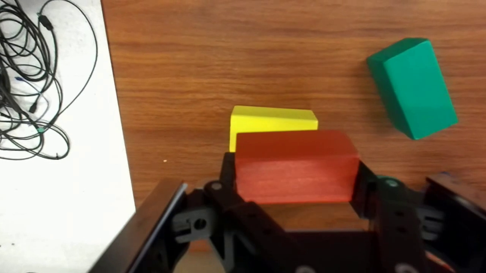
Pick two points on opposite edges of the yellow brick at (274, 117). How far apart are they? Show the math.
Real size ≈ 6.0 cm
Opposite edges: (229, 130), (304, 109)
Size in pixels = √((304 − 229)² + (130 − 109)²) = 78 px
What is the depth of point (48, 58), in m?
0.97
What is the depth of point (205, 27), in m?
0.20
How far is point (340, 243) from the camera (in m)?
0.09
